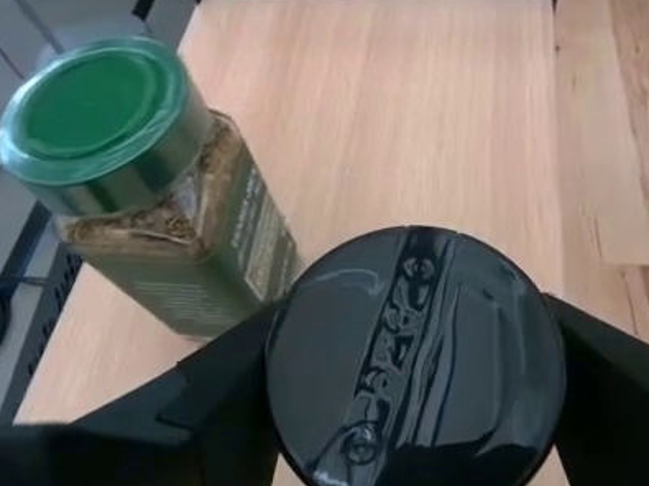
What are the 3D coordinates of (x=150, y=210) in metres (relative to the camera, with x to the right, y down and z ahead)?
(-0.040, -0.008, 0.128)

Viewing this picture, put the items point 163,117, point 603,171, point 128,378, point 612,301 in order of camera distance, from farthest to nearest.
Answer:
point 603,171, point 612,301, point 128,378, point 163,117

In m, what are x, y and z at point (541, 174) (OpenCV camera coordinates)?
(0.090, -0.028, 0.212)

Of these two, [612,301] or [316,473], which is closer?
[316,473]

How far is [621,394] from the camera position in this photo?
0.067m

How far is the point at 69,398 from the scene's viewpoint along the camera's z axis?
206mm

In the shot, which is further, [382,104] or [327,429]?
[382,104]

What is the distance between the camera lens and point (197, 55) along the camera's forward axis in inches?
11.32

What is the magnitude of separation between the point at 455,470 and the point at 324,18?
26.4 cm

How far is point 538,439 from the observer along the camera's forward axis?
0.224ft

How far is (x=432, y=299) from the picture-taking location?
0.077m

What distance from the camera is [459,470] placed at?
67mm

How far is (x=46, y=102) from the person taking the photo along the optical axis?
0.406ft

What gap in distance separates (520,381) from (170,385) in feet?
0.152

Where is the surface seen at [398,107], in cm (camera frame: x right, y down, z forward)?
(3.5, -6.3, 24.4)

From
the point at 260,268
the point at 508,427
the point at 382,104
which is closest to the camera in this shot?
the point at 508,427

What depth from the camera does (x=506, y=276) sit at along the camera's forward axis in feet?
0.258

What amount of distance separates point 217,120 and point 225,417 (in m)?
0.094

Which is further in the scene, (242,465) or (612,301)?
(612,301)

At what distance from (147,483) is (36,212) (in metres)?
1.730

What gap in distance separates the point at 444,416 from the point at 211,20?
0.285 meters

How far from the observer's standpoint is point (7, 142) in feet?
0.392
